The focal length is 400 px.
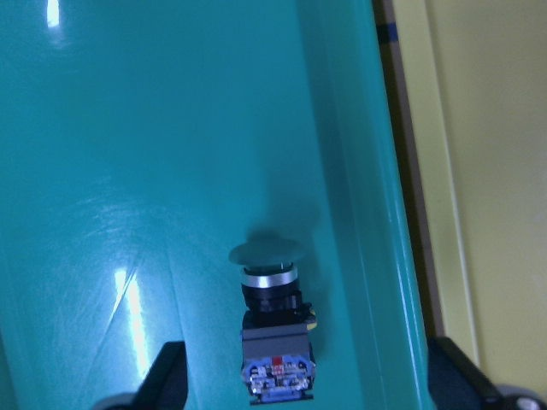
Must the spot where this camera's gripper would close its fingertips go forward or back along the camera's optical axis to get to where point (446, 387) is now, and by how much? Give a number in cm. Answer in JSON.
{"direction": "back", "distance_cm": 3.1}

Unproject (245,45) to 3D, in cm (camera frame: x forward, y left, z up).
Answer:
(21.2, 1.6, 8.5)

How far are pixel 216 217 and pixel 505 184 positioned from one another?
0.511 ft

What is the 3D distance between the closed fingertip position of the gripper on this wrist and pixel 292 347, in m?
0.033

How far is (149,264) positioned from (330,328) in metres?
0.106

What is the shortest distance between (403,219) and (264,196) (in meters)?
0.073

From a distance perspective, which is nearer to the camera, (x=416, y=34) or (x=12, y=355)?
(x=416, y=34)

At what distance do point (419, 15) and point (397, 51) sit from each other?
22 mm

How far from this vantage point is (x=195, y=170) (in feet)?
0.709

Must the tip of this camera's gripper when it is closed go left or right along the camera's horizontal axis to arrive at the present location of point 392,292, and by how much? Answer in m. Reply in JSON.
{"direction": "right", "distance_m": 0.047}

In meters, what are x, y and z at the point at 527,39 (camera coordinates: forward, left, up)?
(0.207, -0.133, 0.087)

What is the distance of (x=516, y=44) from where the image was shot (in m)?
0.208

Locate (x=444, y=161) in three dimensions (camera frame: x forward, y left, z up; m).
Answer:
(0.207, -0.088, 0.023)

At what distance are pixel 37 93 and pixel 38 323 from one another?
12.8 cm

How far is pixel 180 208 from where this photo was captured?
0.217 meters

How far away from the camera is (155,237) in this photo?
218mm

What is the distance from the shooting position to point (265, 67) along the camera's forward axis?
8.36 inches

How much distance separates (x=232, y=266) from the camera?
0.218m

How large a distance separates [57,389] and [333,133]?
0.698 feet

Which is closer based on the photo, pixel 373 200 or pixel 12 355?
pixel 373 200

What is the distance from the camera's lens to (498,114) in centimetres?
21.0

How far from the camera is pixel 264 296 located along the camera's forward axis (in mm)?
189

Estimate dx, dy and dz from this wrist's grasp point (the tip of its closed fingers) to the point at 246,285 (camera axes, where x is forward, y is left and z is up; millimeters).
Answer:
(32, 26, 19)

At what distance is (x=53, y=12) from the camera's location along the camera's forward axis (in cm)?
21.3
